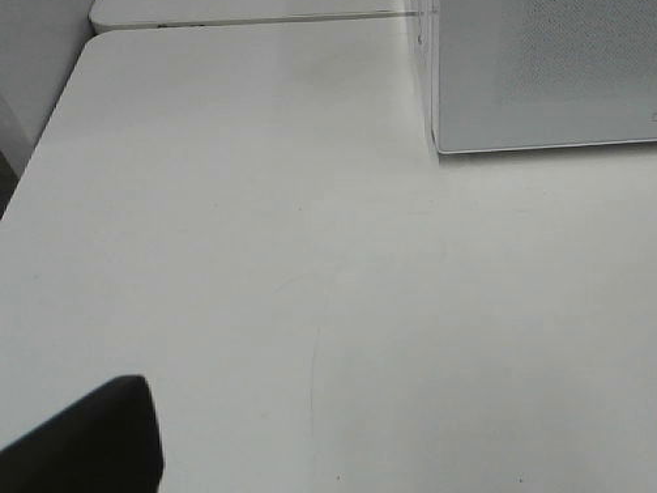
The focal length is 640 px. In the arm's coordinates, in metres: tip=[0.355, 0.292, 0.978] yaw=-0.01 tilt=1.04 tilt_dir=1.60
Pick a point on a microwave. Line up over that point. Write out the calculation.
Microwave: pixel (532, 64)
Where the gripper would land: below the picture
Offset right in the picture ≈ 0.079 m
Offset up in the picture ≈ 0.354 m
Picture right, in the arm's axes = (cos(yaw), sin(yaw)) = (cos(-0.01), sin(-0.01)) = (1.000, -0.010)
Picture up, in the arm's axes = (-sin(yaw), cos(yaw)) = (0.010, 1.000)
Move = offset right * picture right + offset up * picture up = 0.079 * (1.000, -0.010) + 0.354 * (0.010, 1.000) = (0.083, 0.353) m
Target = tip + move = (0.355, 0.292) + (0.083, 0.353) = (0.438, 0.645) m
Length of the move = sqrt(0.083^2 + 0.353^2) = 0.363 m
Lined up before the move (within 0.02 m)? 0.363 >= 0.02, so no
